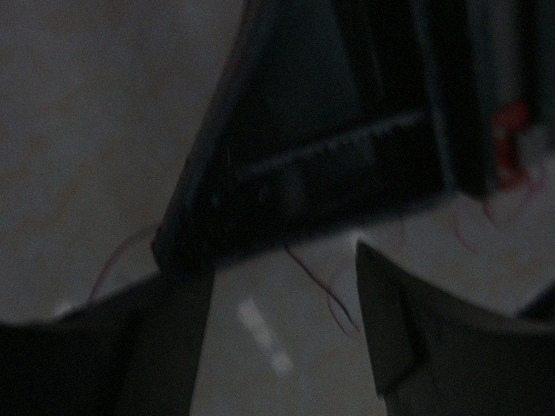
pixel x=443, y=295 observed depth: 8.9 cm
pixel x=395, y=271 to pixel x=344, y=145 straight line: 4.8 cm
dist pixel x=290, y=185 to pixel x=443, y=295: 5.0 cm
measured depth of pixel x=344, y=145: 8.0 cm
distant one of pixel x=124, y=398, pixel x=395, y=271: pixel x=395, y=271
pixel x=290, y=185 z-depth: 8.9 cm
